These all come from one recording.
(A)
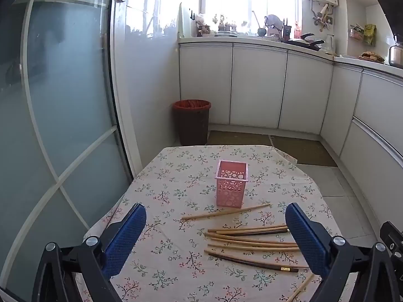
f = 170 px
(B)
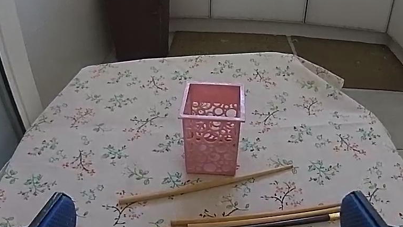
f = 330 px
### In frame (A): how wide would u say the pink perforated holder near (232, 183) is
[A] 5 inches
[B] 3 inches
B

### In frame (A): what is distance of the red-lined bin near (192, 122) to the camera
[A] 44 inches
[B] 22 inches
A

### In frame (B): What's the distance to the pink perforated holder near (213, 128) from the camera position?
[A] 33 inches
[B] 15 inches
B

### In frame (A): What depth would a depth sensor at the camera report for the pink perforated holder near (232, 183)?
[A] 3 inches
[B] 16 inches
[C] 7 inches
B

